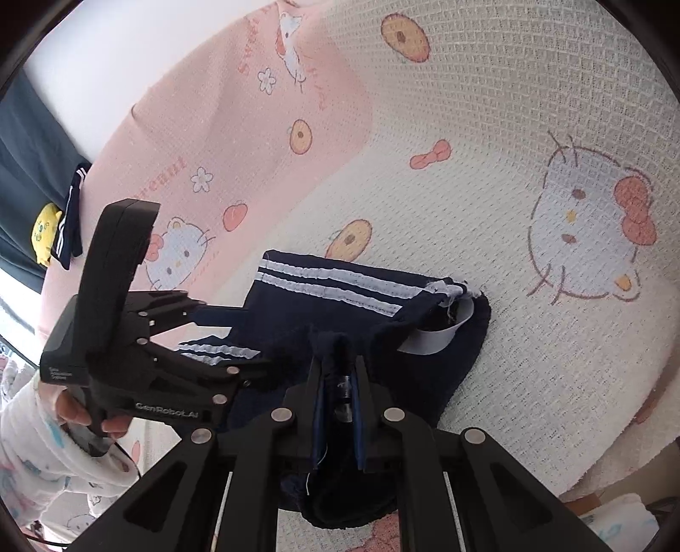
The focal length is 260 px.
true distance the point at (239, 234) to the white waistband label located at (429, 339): 0.413 m.
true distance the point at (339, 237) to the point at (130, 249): 0.217 m.
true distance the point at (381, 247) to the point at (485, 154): 0.143 m.
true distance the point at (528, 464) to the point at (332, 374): 0.118 m.
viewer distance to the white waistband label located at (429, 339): 0.146 m.
